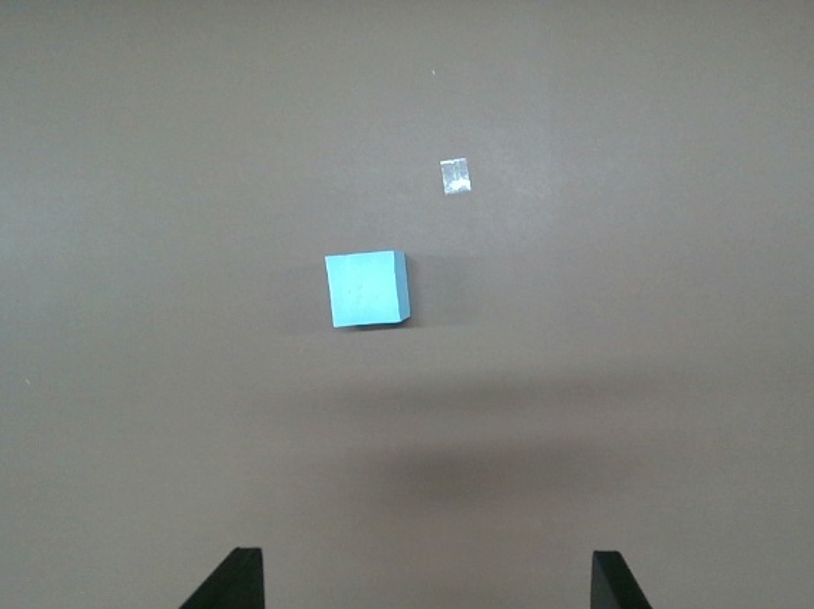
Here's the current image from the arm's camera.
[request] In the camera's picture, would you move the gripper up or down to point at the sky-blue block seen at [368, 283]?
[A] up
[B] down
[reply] [A] up
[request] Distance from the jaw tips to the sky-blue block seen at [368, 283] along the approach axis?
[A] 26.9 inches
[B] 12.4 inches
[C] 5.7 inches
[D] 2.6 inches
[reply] [B] 12.4 inches
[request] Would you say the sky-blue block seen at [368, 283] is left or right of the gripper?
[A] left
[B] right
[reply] [A] left
